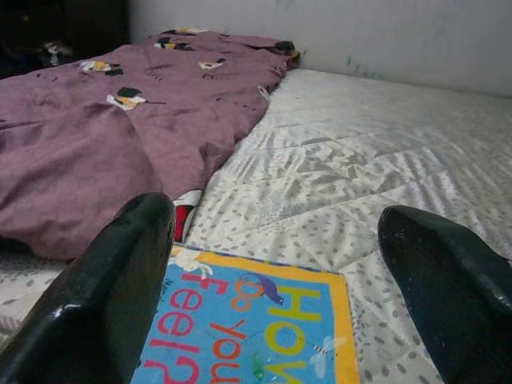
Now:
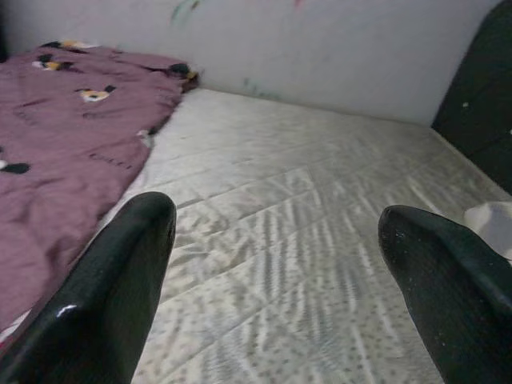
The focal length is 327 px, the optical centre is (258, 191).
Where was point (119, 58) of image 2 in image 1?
[227, 39]
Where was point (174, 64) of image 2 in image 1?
[278, 42]
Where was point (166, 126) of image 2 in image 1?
[276, 90]
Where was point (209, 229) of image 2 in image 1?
[347, 160]
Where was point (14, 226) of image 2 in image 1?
[165, 130]
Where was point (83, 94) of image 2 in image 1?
[200, 63]
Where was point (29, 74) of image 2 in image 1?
[152, 51]
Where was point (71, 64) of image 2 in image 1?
[186, 44]
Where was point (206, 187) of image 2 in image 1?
[332, 131]
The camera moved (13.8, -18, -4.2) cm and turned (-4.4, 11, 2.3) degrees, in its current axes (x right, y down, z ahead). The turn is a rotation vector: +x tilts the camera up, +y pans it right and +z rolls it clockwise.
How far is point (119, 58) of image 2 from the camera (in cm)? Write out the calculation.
Match in image 1: (227, 39)
Lens distortion: small
Corrected for the turn = (227, 39) rotated by (4.4, -11, -2.3) degrees = (152, 3)
Parallax in y = 3 - 58 = -55 px
Pixels from centre = 3 - 191 = -188 px
Depth = (focal length * move down - pixels from centre * move ahead) / parallax = (327 * (-18) - (-188) * (-4.2)) / (-55) = (-5886 - 789.6) / (-55) = -6675.6 / (-55) = 121.4 cm
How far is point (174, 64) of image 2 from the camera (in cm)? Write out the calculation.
Match in image 1: (278, 42)
Lens distortion: small
Corrected for the turn = (278, 42) rotated by (4.4, -11, -2.3) degrees = (208, 10)
Parallax in y = 10 - 64 = -54 px
Pixels from centre = 10 - 191 = -181 px
Depth = (focal length * move down - pixels from centre * move ahead) / parallax = (327 * (-18) - (-181) * (-4.2)) / (-54) = (-5886 - 760.2) / (-54) = -6646.2 / (-54) = 123.1 cm
